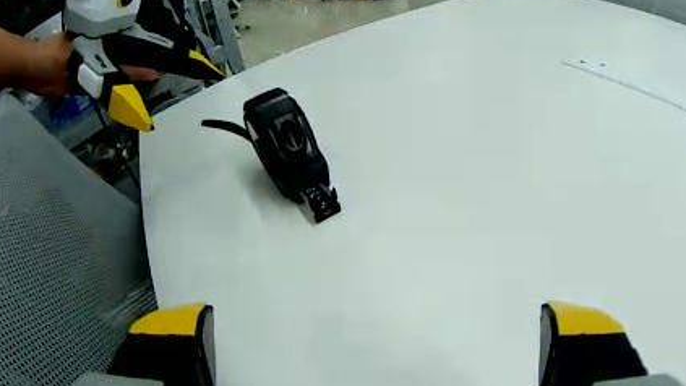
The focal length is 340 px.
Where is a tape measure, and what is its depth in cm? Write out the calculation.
Pixel: (287, 137)
Edge pixels: (267, 171), (309, 123)
Size in the image = sqrt((309 - 267)**2 + (171 - 123)**2) = 64 px
Physical size ~ 5.3 cm
Depth = focal length * physical size / size in the image = 340 * 5.3 / 64 = 28.2 cm
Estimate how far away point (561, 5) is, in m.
0.76
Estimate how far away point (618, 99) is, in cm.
35.4
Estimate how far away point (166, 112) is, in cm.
52.6
